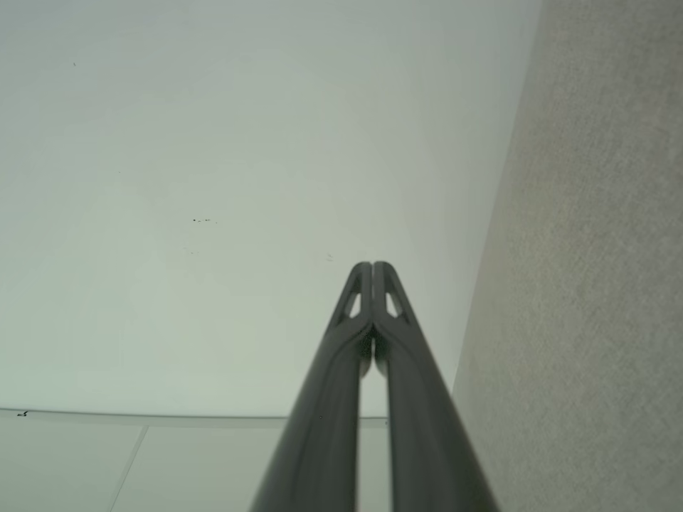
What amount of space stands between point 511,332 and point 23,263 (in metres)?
0.875

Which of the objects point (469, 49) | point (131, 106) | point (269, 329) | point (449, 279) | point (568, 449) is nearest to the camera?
point (568, 449)

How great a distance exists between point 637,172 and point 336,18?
471 mm

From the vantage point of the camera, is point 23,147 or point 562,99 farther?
point 23,147

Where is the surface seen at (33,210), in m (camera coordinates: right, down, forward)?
(-0.553, -0.081, 0.645)

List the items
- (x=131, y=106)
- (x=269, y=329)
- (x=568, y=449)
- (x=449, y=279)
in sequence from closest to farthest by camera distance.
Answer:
(x=568, y=449) < (x=131, y=106) < (x=449, y=279) < (x=269, y=329)

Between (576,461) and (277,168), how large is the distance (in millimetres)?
538

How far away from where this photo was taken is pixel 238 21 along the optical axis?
0.500 meters

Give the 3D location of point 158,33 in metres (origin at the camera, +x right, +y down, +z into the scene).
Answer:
(-0.262, -0.319, 0.503)

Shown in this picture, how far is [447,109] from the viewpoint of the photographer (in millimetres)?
530

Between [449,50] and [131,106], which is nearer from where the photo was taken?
[449,50]

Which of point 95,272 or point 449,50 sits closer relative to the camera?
point 449,50

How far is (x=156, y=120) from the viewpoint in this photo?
22.10 inches

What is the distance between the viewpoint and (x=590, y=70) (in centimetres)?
19.1

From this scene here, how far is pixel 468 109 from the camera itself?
52.1cm

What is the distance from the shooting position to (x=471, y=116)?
52.6 centimetres

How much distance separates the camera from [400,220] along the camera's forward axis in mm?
615

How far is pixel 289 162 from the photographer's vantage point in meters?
0.584

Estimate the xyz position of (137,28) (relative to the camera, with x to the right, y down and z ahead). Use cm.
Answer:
(-29.1, -32.6, 50.1)

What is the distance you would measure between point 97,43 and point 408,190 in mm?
520

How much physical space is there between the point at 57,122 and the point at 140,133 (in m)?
0.136

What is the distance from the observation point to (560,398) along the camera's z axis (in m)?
0.224

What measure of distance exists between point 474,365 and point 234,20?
0.582 meters
